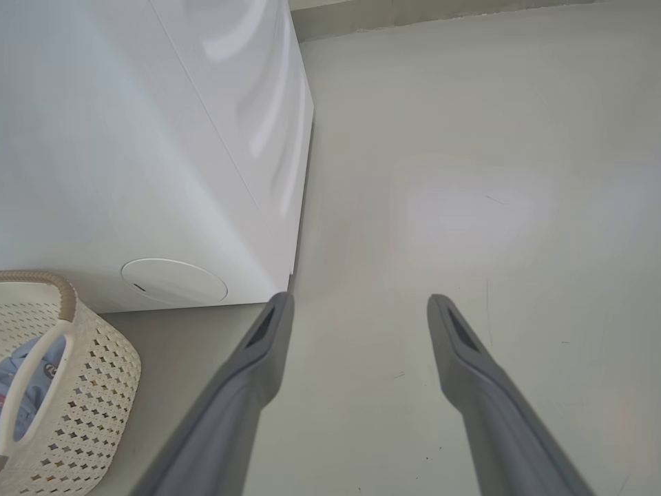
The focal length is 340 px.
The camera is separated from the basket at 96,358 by 0.33 meters.
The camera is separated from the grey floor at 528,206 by 0.42 meters.
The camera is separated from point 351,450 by 0.31 meters.
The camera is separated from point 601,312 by 0.33 meters.
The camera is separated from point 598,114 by 0.49 meters.
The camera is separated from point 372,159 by 0.54 meters.
